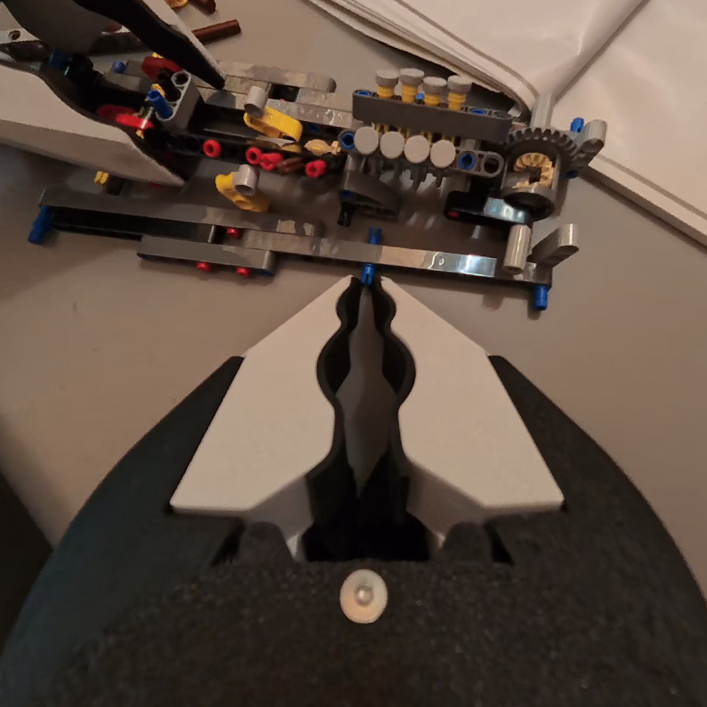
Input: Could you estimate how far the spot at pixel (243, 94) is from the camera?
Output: 16.1 cm
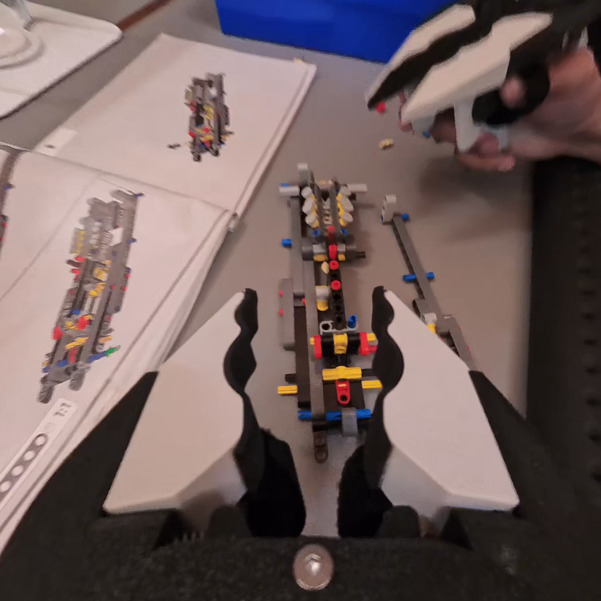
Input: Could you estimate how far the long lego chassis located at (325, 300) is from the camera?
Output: 22.6 cm
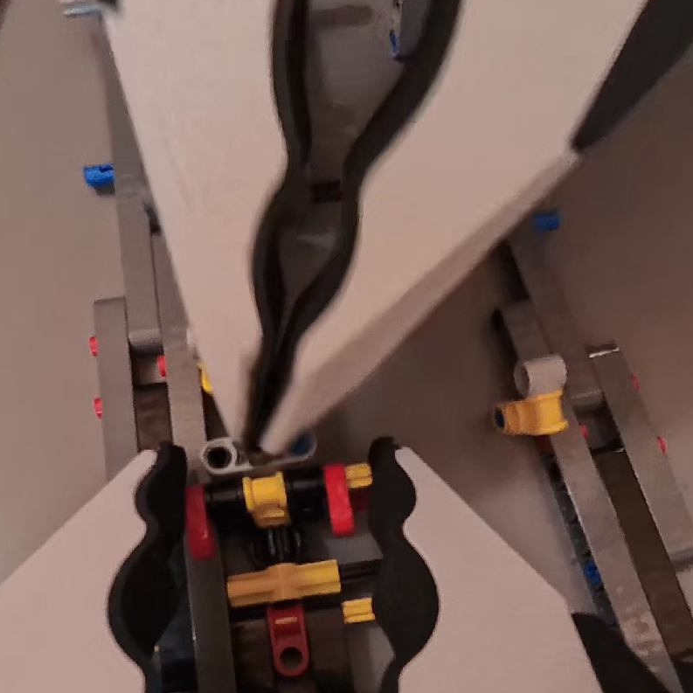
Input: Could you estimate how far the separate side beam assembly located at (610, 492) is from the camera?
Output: 16.2 cm
